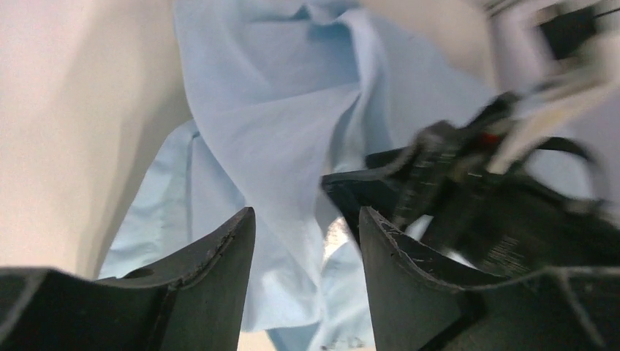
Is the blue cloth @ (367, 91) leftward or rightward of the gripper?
right
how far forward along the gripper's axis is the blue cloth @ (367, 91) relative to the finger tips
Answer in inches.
5.5 inches
